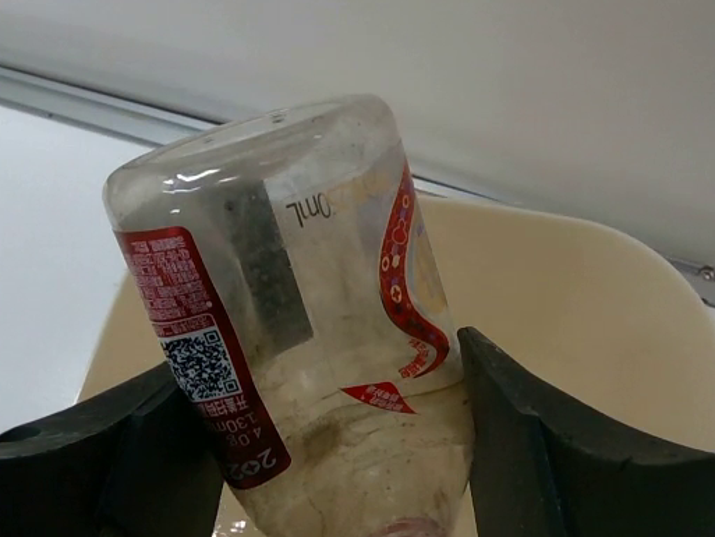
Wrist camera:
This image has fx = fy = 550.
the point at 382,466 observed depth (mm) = 108
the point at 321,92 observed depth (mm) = 456
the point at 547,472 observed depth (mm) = 72
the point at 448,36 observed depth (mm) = 344
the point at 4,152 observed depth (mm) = 599
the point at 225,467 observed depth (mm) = 106
